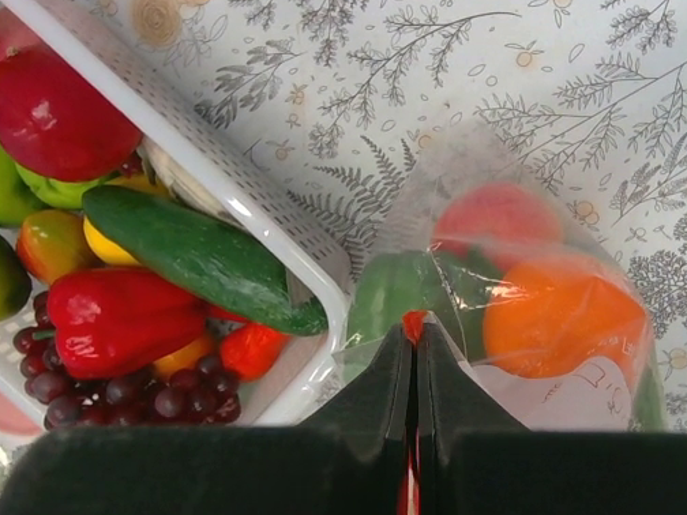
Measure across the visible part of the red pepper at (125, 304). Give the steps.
Real size ≈ 6.9 cm
Endpoints: (116, 267), (140, 366)
Size in pixels = √((140 - 116)² + (366 - 267)²) = 102 px
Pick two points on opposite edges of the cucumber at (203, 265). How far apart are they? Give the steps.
Real size ≈ 4.2 cm
Endpoints: (190, 291), (224, 224)
Size in pixels = √((224 - 190)² + (291 - 224)²) = 75 px
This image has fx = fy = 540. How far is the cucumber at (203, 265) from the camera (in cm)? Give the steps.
Distance = focal length × real size / size in pixels = 540 × 4.2 / 75 = 30.2 cm
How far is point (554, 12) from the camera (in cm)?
30.1
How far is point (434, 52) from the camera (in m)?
0.326
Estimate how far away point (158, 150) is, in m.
0.323
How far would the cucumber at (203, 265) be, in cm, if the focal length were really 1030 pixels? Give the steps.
Distance = focal length × real size / size in pixels = 1030 × 4.2 / 75 = 57.7 cm
